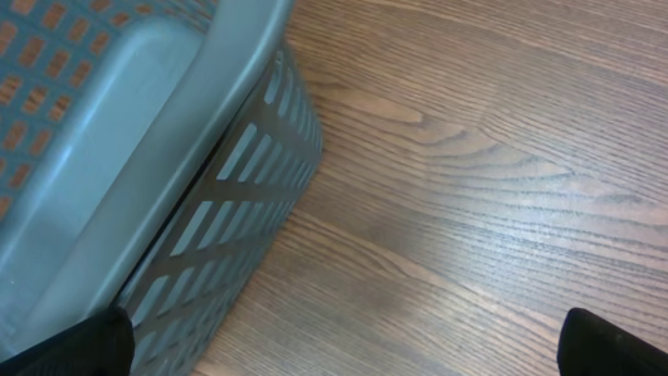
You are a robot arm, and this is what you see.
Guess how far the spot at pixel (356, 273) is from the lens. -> 36.3 cm
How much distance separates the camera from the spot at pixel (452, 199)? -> 35.2 cm
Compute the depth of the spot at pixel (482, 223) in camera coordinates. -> 34.6 cm
